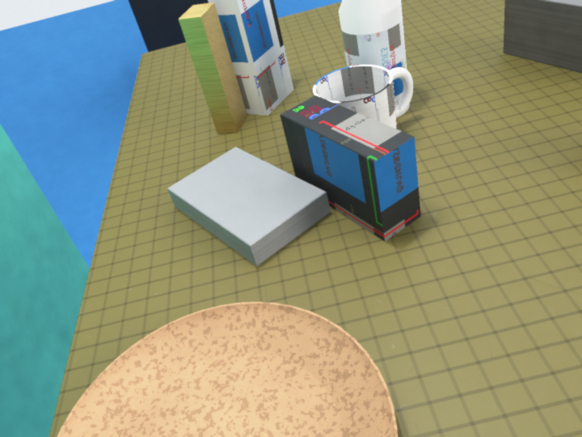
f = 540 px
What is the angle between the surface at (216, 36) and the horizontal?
90 degrees
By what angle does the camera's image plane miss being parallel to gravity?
38 degrees
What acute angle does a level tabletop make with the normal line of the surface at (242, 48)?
0 degrees
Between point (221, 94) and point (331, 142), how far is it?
22 cm
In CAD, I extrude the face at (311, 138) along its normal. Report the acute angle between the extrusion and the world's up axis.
90 degrees
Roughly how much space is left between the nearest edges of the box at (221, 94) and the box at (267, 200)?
7 cm
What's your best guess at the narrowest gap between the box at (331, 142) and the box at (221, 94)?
14 cm
